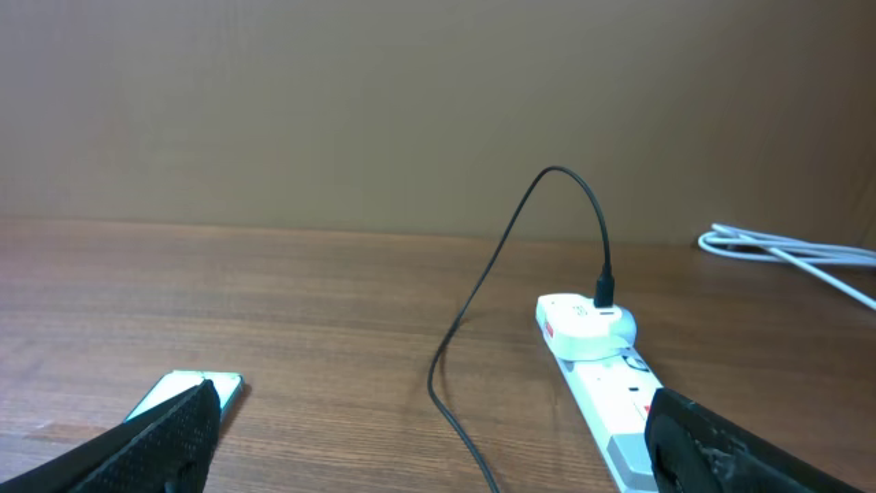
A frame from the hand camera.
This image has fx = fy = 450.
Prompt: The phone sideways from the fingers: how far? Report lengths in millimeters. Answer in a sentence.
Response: Centering the tool tip on the phone calls for a sideways translation of 214 mm left.

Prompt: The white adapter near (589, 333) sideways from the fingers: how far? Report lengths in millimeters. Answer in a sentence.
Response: Centering the tool tip on the white adapter near (589, 333) calls for a sideways translation of 121 mm right.

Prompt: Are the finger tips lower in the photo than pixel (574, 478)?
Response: No.

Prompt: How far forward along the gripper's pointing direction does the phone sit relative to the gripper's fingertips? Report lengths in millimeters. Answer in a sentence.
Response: The approach-axis offset between the TCP and the phone is 199 mm.

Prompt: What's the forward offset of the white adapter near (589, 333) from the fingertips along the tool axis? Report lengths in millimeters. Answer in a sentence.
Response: In the gripper's forward direction, the gap from the tips to the white adapter near (589, 333) measures 217 mm.

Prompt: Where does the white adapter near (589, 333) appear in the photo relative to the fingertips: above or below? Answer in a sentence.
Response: In the photo, the white adapter near (589, 333) is above the fingertips.

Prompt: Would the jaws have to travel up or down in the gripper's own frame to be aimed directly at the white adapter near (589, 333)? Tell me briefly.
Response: It's down in the gripper's frame.

